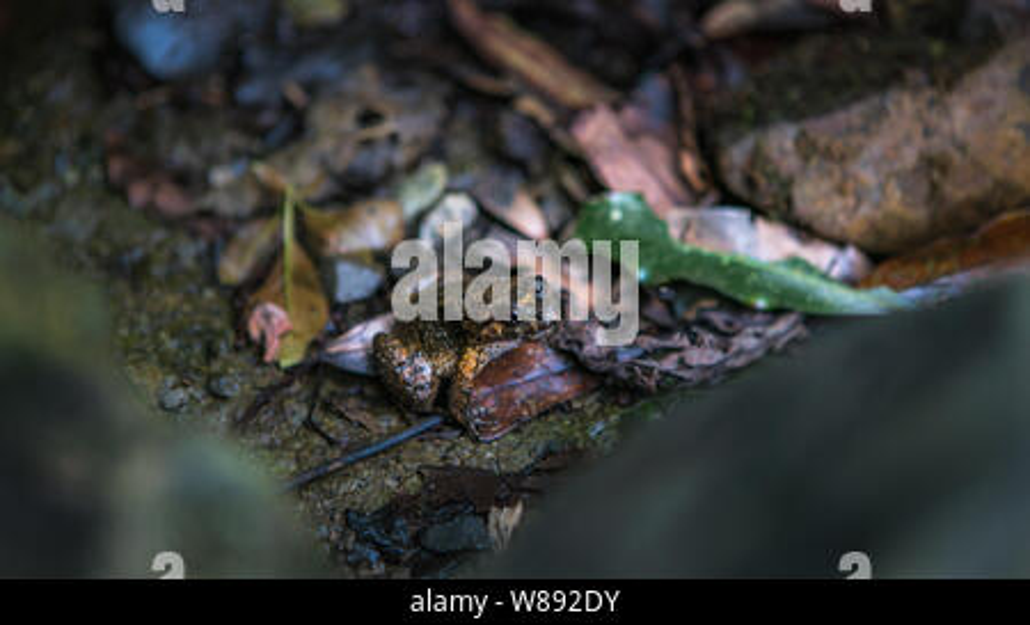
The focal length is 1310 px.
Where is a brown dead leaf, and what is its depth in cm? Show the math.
Position in the image: (683, 349)
Endpoints: (557, 346), (804, 335)
Apparent size = √((804 − 557)² + (346 − 335)²) = 247 px
Physical size ≈ 6.6 cm
Distance from the camera = focal length × physical size ÷ apparent size = 1310 × 6.6 ÷ 247 = 35.0 cm
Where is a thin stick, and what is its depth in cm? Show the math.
Position in the image: (365, 454)
Endpoints: (284, 488), (442, 417)
Apparent size = √((442 − 284)² + (488 − 417)²) = 173 px
Physical size ≈ 4.4 cm
Distance from the camera = focal length × physical size ÷ apparent size = 1310 × 4.4 ÷ 173 = 33.3 cm
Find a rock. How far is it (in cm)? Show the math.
Position in the image: (456, 536)
Endpoints: (420, 539), (488, 532)
Apparent size = √((488 − 420)² + (539 − 532)²) = 68 px
Physical size ≈ 1.7 cm
Distance from the camera = focal length × physical size ÷ apparent size = 1310 × 1.7 ÷ 68 = 32.8 cm
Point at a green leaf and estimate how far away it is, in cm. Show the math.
Position in the image: (724, 266)
Endpoints: (580, 218), (909, 307)
Apparent size = √((909 − 580)² + (307 − 218)²) = 341 px
Physical size ≈ 9.7 cm
Distance from the camera = focal length × physical size ÷ apparent size = 1310 × 9.7 ÷ 341 = 37.3 cm
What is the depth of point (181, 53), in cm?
43.6
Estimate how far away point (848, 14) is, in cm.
43.2
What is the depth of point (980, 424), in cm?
25.9
